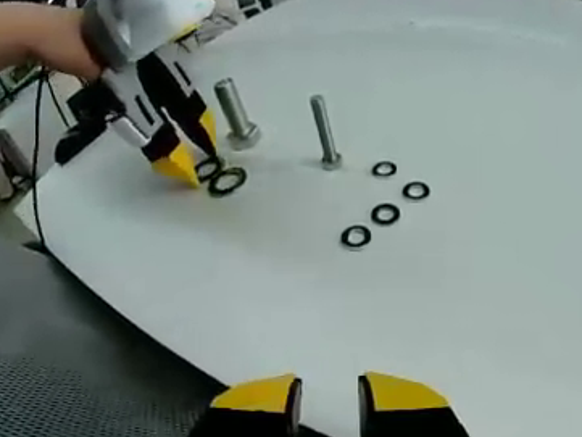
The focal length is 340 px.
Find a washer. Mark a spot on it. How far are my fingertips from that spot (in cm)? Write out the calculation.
Where the fingertips would meet: pixel (339, 366), depth ~ 12.8 cm
Washer: pixel (226, 179), depth ~ 29.4 cm
Ahead = object depth - fingertip depth = 29.4 - 12.8 = 16.6 cm
Right of the fingertips ~ -8.7 cm
Down from the fingertips ~ -9.7 cm
Straight-line distance = sqrt(ahead**2 + right**2 + down**2) = sqrt(16.6**2 + (-8.7)**2 + (-9.7)**2) = 21.1 cm
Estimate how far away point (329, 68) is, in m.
0.417
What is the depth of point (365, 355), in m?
0.164
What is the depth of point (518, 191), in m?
0.211
